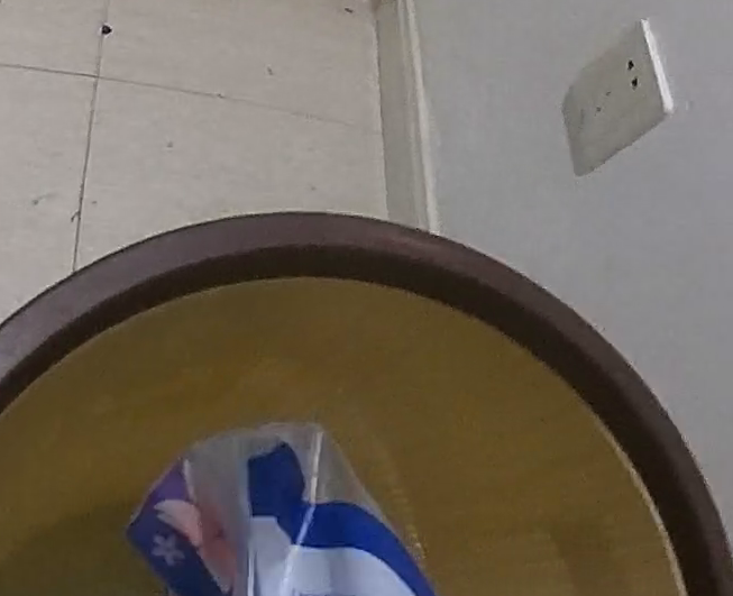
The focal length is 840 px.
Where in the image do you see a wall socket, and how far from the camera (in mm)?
(620,99), 592 mm

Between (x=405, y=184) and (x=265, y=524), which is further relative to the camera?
(x=405, y=184)

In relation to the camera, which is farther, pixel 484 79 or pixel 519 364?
pixel 484 79

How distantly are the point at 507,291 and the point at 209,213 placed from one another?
0.608 meters

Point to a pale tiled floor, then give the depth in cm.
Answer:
[216, 69], 87.1 cm

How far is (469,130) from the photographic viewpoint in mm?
782

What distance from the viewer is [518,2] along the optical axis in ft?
2.411

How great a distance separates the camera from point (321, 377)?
0.806 feet

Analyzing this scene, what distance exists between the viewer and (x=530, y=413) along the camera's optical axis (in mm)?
251

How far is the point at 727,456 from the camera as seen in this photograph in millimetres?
454

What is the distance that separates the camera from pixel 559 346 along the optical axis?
23.3cm

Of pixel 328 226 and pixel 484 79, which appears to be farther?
pixel 484 79

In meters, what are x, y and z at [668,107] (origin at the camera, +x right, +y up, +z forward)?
(0.207, 0.142, 0.546)

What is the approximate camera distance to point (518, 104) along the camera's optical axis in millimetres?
716

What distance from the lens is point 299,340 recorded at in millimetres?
228

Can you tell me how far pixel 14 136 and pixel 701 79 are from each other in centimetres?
58.6

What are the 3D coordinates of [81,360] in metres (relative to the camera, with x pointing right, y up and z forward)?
(-0.065, -0.013, 0.185)

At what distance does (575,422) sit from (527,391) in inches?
0.71

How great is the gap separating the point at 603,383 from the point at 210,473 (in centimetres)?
14.0
